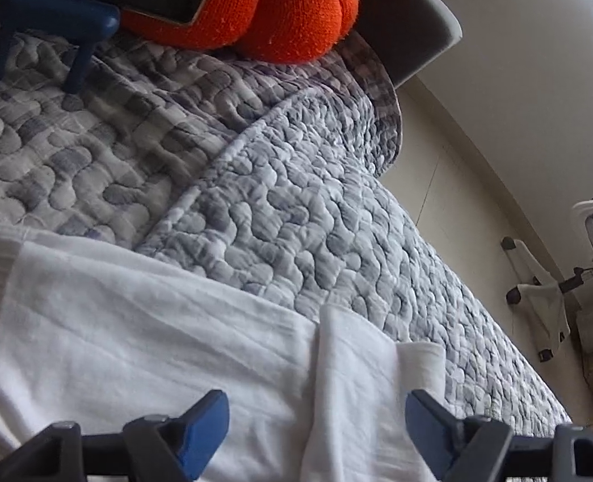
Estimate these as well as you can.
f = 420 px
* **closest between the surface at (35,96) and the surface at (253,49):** the surface at (35,96)
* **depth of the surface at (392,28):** 48.5 centimetres
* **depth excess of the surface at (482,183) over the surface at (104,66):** 174.5 centimetres
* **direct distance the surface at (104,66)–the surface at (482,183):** 204.1 centimetres
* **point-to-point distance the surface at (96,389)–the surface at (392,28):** 51.5 centimetres
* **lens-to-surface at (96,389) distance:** 13.5 centimetres
